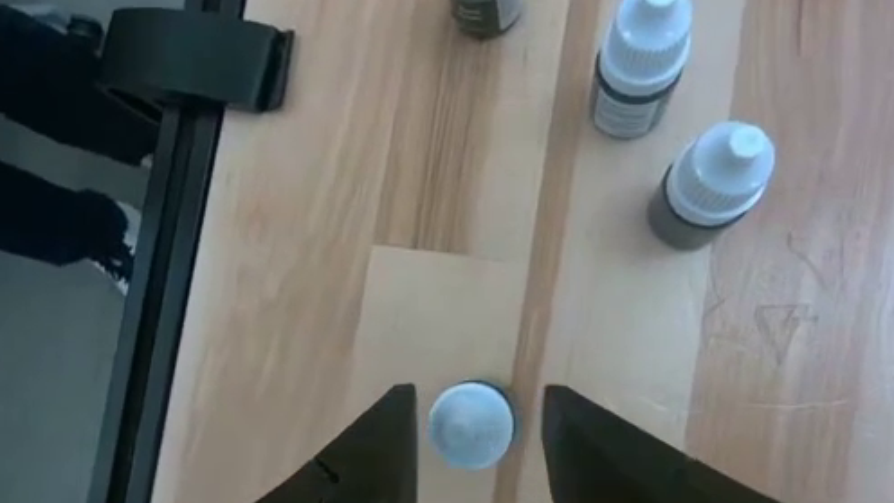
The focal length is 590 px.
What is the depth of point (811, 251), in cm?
14.0
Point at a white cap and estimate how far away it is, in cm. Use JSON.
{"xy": [471, 413], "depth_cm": 11.7}
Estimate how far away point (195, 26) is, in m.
0.172
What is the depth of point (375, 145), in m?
0.166
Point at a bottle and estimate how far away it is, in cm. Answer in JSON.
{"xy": [644, 51], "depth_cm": 11.5}
